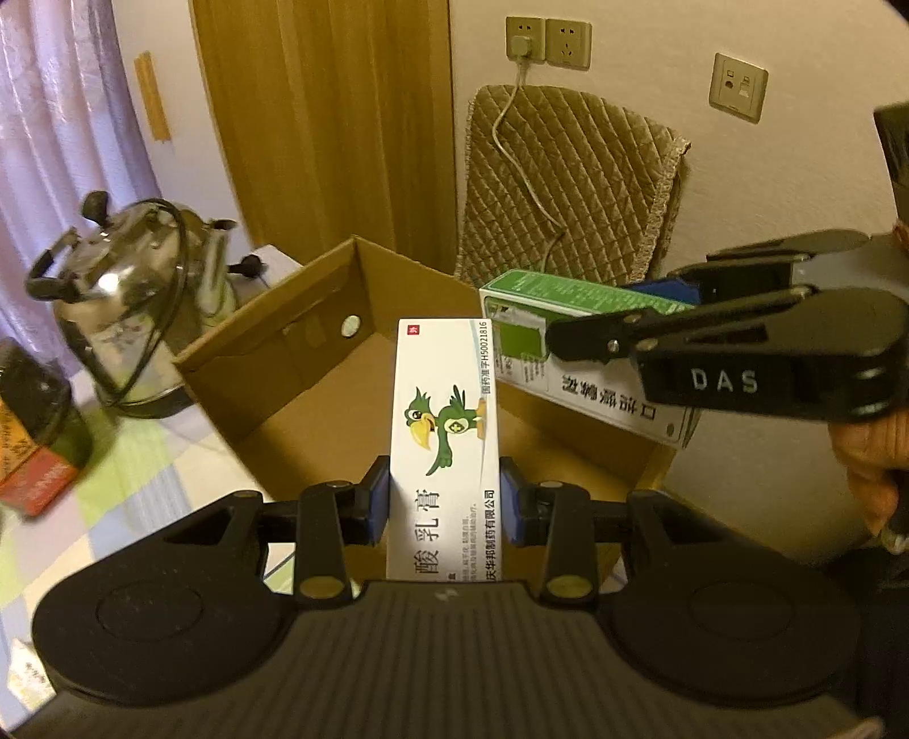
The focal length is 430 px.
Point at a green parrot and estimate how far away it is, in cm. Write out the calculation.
Position in the image: (455, 419)
Endpoints: (412, 435), (484, 407)
Span in the image = sqrt((484 - 412)^2 + (435 - 407)^2) = 77 px
Actual span: about 2.6 cm
Distance = focal length * actual span / span in the image = 430 * 2.6 / 77 = 14.5 cm
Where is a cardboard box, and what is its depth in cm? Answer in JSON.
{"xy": [298, 396], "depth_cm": 42.6}
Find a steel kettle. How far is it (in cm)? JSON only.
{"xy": [134, 291], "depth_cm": 32.8}
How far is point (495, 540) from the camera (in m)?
0.12
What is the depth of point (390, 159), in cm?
75.4
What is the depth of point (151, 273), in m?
0.33
